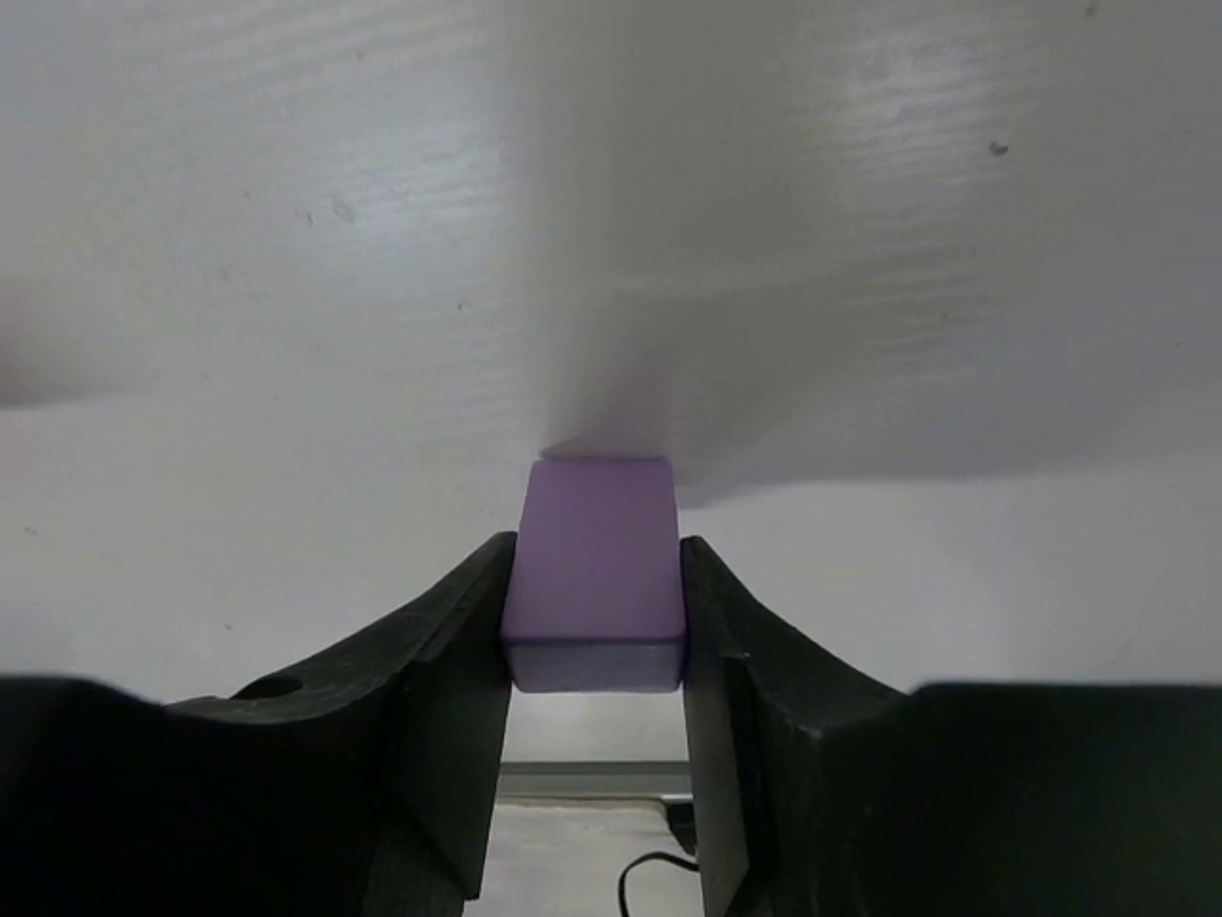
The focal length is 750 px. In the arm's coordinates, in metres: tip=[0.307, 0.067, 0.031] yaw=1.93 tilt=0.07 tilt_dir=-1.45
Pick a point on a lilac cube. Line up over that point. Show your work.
Lilac cube: at (590, 554)
Where the gripper would land: (598, 549)
Gap right in the image ≈ 0.000 m
Gap up in the image ≈ 0.011 m
Image right, in the arm's axes = (cos(yaw), sin(yaw)) = (cos(1.93), sin(1.93)) = (-0.352, 0.936)
Image up, in the arm's axes = (-sin(yaw), cos(yaw)) = (-0.936, -0.352)
Move = gap right · image right + gap up · image up = 0.000 · (-0.352, 0.936) + 0.011 · (-0.936, -0.352) = (-0.010, -0.004) m
Target = tip + move = (0.307, 0.067) + (-0.010, -0.004) = (0.297, 0.063) m
Distance to move = √((-0.010)² + (-0.004)²) = 0.011 m
Already lined up (within 0.02 m)? 0.011 < 0.02, so yes
